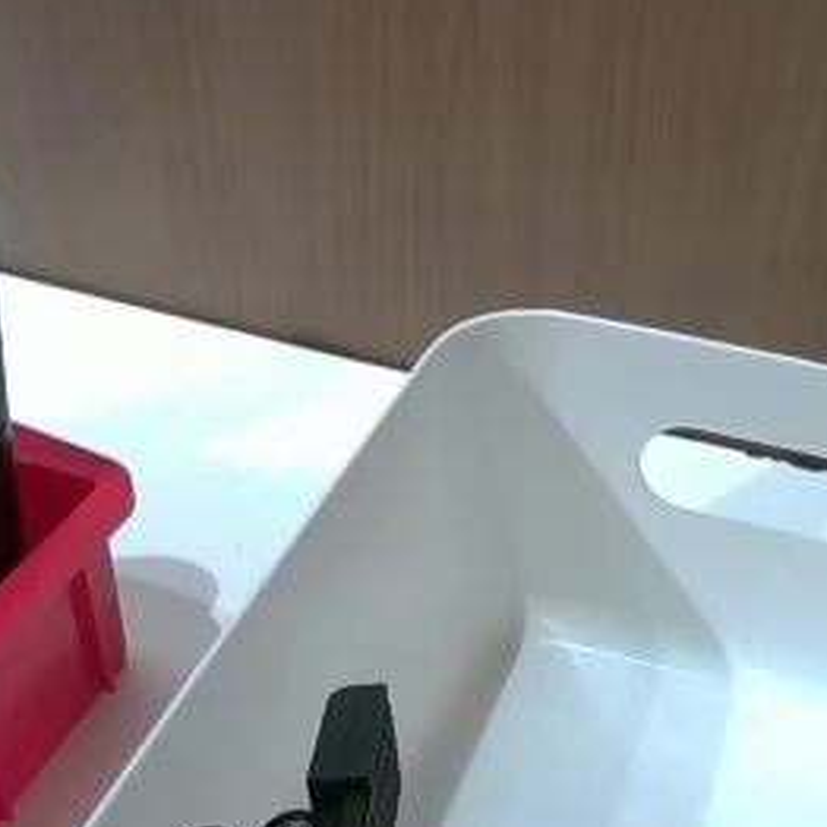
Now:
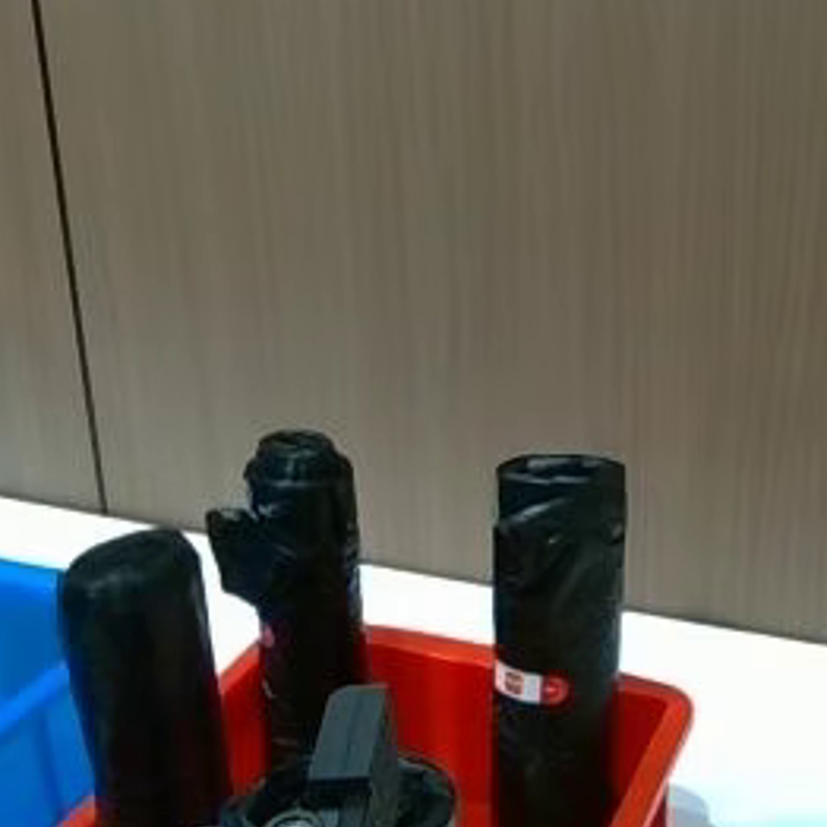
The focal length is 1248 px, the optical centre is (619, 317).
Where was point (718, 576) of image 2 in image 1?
[327, 280]
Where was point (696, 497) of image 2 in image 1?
[292, 183]
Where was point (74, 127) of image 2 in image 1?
out of view
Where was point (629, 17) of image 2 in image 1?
out of view
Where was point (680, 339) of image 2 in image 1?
out of view
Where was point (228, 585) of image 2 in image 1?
out of view
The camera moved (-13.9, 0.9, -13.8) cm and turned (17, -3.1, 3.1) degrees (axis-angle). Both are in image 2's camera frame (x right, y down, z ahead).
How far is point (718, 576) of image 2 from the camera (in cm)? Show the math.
Match in image 1: (327, 280)
Lens distortion: small
With the camera's turn undone = (327, 280) rotated by (-17, 3.1, -3.1) degrees = (397, 671)
Shift in x = 397 − 718 = -321 px
Pixels from centre = 397 − 619 = -222 px
Depth = (focal length × move right − pixels from centre × move ahead) / shift = (1248 × (-13.9) − (-222) × (-13.8)) / (-321) = (-17347.2 − 3063.6) / (-321) = -20410.8 / (-321) = 63.6 cm
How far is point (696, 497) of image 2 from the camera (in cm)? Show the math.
Match in image 1: (292, 183)
Lens distortion: small
With the camera's turn undone = (292, 183) rotated by (-17, 3.1, -3.1) degrees = (363, 572)
Shift in x = 363 − 696 = -333 px
Pixels from centre = 363 − 619 = -256 px
Depth = (focal length × move right − pixels from centre × move ahead) / shift = (1248 × (-13.9) − (-256) × (-13.8)) / (-333) = (-17347.2 − 3532.8) / (-333) = -20880 / (-333) = 62.7 cm
